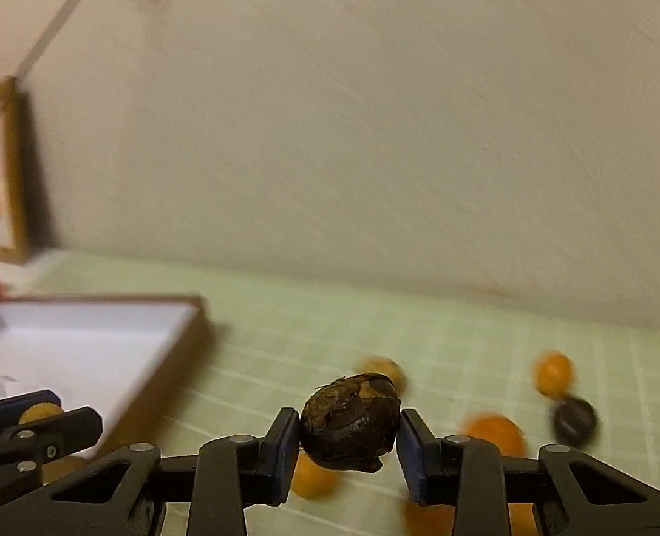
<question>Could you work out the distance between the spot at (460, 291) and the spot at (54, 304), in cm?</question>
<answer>47.1cm</answer>
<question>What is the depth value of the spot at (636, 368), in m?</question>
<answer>0.334m</answer>
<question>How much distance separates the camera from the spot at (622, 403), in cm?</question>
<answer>29.8cm</answer>
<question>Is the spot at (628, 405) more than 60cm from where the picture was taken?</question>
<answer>no</answer>
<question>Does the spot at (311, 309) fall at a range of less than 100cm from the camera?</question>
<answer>yes</answer>
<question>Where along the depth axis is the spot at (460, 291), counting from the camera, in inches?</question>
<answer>19.3in</answer>
